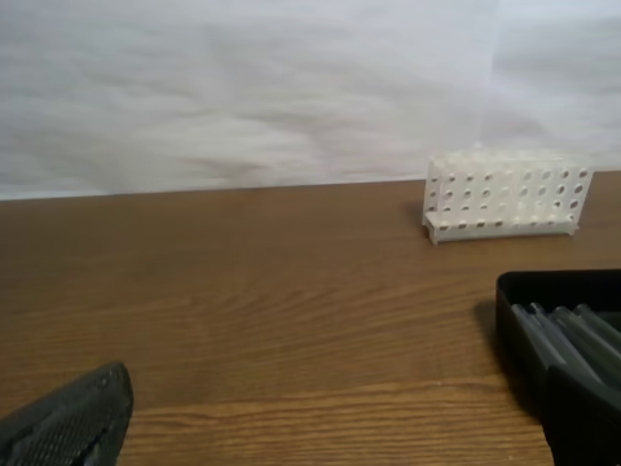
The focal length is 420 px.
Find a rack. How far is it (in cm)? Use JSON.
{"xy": [506, 196], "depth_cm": 46.7}
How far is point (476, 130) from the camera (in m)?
0.625
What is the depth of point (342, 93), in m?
0.580
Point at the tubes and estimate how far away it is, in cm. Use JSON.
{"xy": [600, 350], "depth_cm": 33.5}
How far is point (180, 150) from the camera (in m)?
0.599
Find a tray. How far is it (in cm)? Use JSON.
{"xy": [612, 280], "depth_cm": 36.1}
